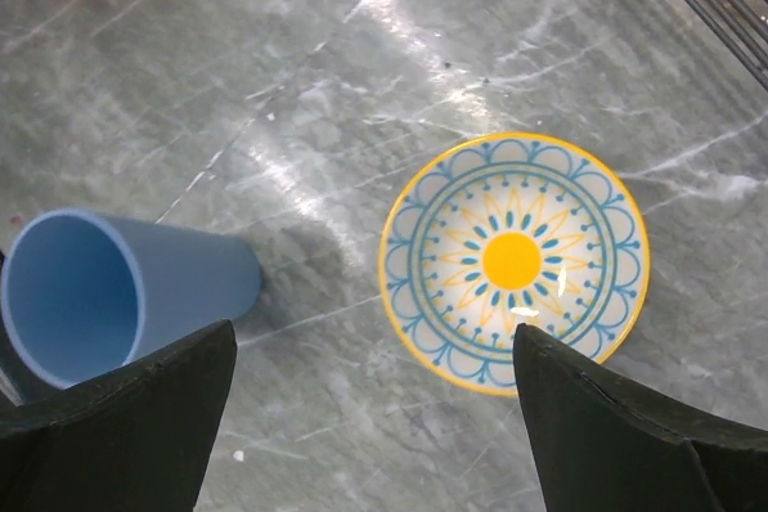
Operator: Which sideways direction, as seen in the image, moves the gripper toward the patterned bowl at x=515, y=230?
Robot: right
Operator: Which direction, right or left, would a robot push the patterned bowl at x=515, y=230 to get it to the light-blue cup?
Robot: left
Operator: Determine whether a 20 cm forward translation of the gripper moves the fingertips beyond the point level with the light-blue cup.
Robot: yep
